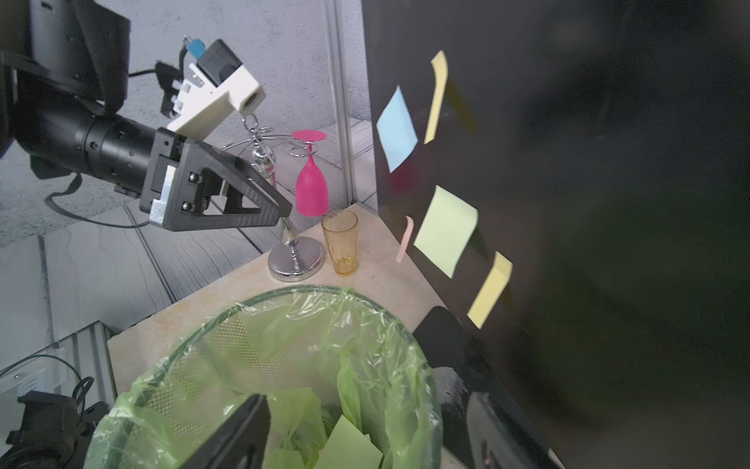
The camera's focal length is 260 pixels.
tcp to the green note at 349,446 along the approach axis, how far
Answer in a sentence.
Along the gripper's pointing direction, the green note at 349,446 lies ahead of the fingertips by 131 mm.

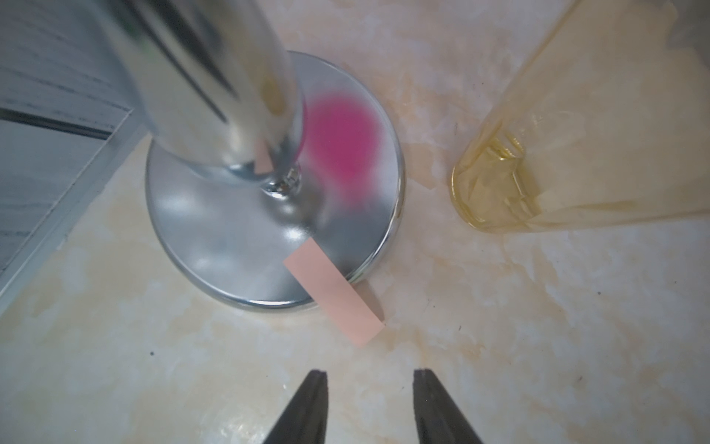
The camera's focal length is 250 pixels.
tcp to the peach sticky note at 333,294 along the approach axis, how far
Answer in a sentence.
Along the gripper's pointing direction, the peach sticky note at 333,294 lies ahead of the fingertips by 48 mm.

